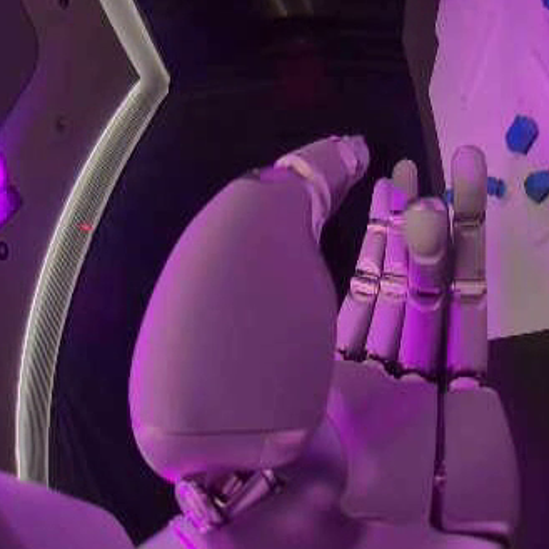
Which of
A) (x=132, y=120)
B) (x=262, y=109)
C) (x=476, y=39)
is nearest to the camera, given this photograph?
(x=476, y=39)

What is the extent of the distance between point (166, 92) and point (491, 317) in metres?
1.995

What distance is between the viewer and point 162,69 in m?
1.341

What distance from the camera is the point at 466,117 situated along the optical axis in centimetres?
18.3

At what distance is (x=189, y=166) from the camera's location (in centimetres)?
107.9

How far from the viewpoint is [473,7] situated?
11.0 centimetres

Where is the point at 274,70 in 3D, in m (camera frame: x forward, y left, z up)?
(1.021, 0.033, 0.865)

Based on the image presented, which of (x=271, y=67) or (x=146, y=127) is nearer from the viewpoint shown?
(x=271, y=67)

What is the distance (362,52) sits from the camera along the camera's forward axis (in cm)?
81.0

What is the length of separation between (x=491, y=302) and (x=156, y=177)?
1.421 meters

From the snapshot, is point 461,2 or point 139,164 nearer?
point 461,2

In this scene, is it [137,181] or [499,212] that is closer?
[499,212]

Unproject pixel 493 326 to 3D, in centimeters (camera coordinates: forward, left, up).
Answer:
(15.4, -20.7, -5.2)

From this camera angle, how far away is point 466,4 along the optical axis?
0.121m

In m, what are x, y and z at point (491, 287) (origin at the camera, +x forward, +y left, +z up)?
(0.160, -0.212, -0.021)

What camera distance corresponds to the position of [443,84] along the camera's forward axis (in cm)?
23.6

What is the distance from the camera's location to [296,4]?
0.761 meters

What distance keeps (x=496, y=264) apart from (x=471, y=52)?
8.03 inches

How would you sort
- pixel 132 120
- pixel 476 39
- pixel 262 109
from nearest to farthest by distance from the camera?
pixel 476 39 < pixel 262 109 < pixel 132 120

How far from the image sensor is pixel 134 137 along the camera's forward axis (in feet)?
4.413

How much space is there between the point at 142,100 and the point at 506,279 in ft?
6.373

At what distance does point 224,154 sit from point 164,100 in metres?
0.893

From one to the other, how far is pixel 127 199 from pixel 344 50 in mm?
1396
